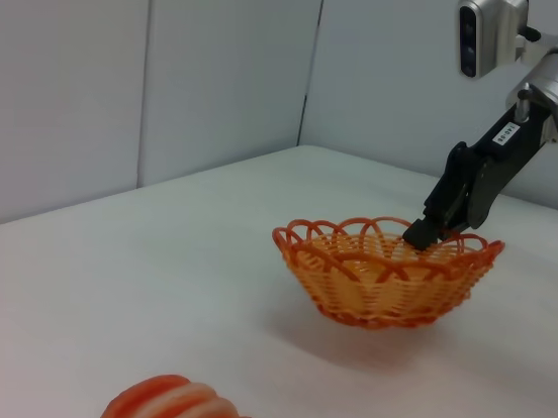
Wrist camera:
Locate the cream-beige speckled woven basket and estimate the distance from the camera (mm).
This photo doesn't show any cream-beige speckled woven basket.

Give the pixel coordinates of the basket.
x=385, y=277

